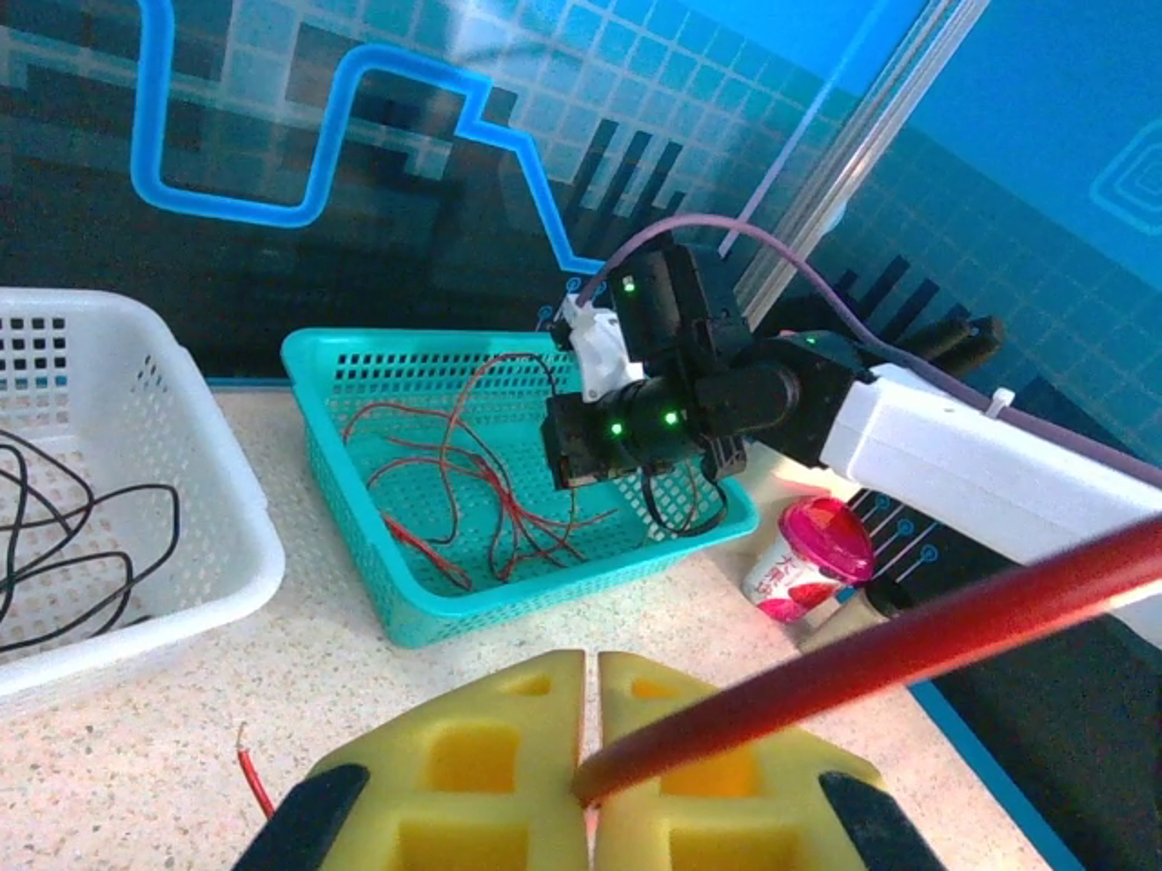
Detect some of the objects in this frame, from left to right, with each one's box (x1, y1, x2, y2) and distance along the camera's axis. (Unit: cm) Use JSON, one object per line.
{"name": "white plastic basket", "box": [0, 289, 285, 717], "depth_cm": 47.0}
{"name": "teal plastic basket", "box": [281, 328, 759, 648], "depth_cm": 55.5}
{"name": "pink lidded cup", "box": [743, 497, 875, 622], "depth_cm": 63.0}

